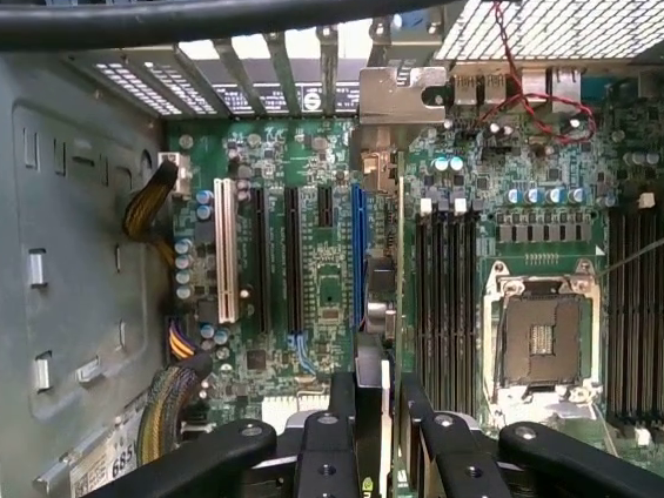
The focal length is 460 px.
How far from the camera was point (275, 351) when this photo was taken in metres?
0.291

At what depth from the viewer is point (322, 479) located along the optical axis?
3.23 inches

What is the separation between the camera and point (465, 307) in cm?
28.8

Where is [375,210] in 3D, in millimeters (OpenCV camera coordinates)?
(27, -24, 289)

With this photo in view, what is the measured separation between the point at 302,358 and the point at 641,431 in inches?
8.45

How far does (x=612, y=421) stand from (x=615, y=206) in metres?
0.138

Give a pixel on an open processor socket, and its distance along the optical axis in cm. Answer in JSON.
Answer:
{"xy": [541, 338], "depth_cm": 29.1}

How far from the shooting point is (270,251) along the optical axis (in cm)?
28.9

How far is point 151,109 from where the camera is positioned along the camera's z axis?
25.9 centimetres

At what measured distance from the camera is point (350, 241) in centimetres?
29.0

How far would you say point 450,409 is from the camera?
0.288m

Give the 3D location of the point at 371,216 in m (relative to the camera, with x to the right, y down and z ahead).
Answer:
(0.025, -0.020, 0.289)

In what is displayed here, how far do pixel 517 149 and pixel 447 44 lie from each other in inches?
3.69

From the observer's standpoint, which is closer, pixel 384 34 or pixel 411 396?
pixel 411 396

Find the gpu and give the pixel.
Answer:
(379, 314)

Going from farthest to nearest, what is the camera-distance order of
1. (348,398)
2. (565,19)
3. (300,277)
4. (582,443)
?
(300,277) > (565,19) > (348,398) > (582,443)

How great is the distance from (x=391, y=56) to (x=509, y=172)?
0.135 m

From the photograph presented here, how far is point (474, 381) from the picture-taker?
0.289 metres

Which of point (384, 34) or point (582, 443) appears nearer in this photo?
point (582, 443)
